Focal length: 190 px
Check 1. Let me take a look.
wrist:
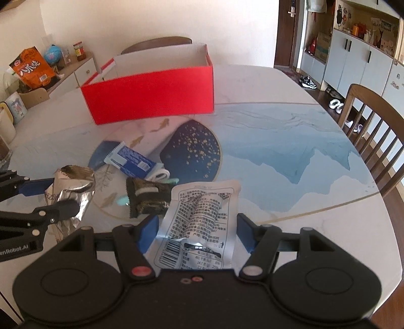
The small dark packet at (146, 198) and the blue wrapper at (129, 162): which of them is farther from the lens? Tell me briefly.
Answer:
The blue wrapper is the farther one.
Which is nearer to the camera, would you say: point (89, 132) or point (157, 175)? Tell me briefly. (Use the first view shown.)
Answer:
It's point (157, 175).
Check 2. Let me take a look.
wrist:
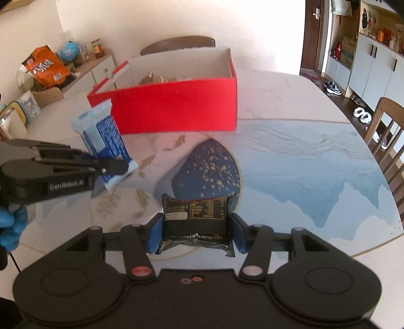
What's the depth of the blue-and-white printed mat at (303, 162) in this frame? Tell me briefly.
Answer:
27.5 cm.
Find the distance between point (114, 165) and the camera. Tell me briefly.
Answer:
I'd estimate 18.6 cm.
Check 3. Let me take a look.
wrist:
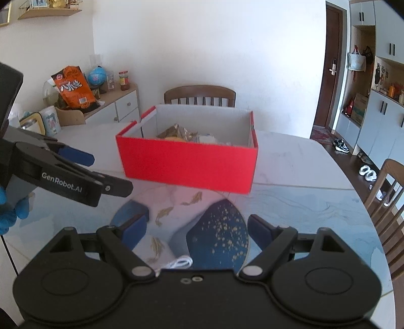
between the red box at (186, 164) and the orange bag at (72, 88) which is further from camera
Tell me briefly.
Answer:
The orange bag is further.
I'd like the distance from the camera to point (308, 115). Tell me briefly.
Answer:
Approximately 111.4 cm.
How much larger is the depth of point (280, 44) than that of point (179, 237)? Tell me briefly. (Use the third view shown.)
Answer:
Point (280, 44) sits 58.9 cm further back.
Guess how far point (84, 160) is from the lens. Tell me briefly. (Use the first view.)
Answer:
I'd estimate 31.8 cm.
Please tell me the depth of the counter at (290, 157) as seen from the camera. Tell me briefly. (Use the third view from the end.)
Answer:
29.3 cm or so.
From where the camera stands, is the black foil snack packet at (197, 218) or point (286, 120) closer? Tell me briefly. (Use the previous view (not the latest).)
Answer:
Going with the black foil snack packet at (197, 218).
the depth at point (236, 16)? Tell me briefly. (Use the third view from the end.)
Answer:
That's 87.3 cm.
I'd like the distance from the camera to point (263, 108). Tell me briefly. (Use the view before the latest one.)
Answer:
Around 38.0 cm.
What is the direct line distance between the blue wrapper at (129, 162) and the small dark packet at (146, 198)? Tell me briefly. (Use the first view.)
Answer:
approx 10.0 cm
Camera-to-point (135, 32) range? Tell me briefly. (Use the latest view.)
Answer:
Point (135, 32) sits about 94.2 cm away.
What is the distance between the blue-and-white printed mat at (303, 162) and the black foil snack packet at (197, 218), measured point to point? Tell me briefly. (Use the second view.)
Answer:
Roughly 23.4 cm.
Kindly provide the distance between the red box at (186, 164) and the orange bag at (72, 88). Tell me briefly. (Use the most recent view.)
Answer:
I get 72.6 cm.
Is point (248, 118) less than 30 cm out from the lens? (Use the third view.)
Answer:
No
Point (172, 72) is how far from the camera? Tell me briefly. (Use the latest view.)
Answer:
The depth is 110.2 cm.
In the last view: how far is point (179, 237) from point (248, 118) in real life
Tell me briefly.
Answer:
Just about 34.5 cm.
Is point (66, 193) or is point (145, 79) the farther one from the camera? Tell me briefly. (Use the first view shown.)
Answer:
Point (145, 79), I'd say.
